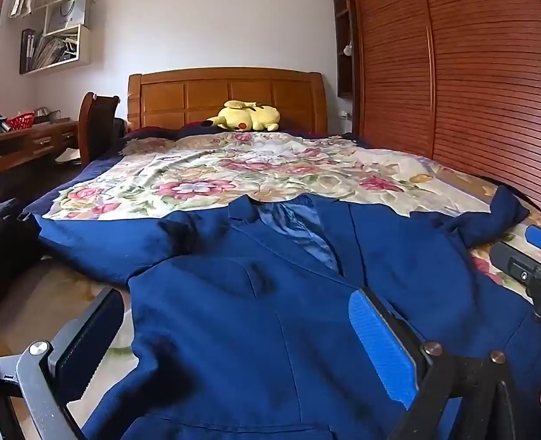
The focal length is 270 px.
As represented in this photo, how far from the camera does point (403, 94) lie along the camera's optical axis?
1207mm

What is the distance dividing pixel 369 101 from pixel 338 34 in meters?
0.77

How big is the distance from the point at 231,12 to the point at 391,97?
1295 mm

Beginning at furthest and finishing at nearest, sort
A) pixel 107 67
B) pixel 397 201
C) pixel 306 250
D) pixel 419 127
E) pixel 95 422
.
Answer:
pixel 107 67
pixel 419 127
pixel 397 201
pixel 306 250
pixel 95 422

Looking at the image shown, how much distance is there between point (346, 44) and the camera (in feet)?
5.63

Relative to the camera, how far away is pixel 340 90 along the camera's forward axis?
6.361 ft

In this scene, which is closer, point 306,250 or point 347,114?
point 306,250

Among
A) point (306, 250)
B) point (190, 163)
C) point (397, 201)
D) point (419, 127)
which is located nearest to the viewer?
point (306, 250)

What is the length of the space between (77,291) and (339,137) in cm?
173.2

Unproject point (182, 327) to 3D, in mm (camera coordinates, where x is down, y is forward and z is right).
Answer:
(90, 205, -72)

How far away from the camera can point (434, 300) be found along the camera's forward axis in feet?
0.84

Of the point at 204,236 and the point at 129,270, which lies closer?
the point at 129,270

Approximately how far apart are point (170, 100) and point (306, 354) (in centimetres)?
183.4

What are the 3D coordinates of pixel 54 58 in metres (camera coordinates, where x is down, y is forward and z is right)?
(-1.143, 1.171, -1.455)

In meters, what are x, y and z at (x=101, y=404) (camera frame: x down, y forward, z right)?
(0.121, 0.118, -0.103)

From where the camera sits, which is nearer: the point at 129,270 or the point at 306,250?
the point at 129,270

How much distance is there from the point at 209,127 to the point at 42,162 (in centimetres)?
105.0

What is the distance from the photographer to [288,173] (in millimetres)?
867

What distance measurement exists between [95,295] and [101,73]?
77.53 inches

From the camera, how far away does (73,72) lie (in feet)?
4.59

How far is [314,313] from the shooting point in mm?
247

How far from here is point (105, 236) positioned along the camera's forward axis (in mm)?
350

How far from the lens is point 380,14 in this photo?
1.17 meters
